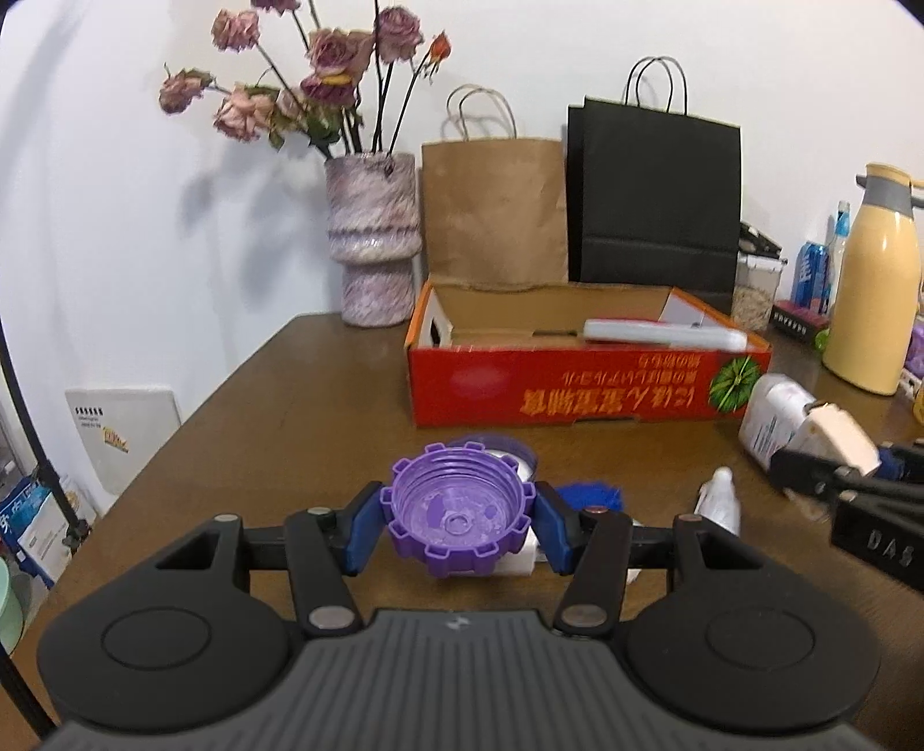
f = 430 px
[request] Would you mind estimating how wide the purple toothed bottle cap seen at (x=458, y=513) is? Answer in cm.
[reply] 4.8 centimetres
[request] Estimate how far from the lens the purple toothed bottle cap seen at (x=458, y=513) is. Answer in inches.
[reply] 5.8 inches
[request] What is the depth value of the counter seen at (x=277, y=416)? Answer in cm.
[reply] 36.7 centimetres
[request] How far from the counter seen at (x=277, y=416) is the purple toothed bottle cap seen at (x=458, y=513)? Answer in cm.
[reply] 27.6 centimetres
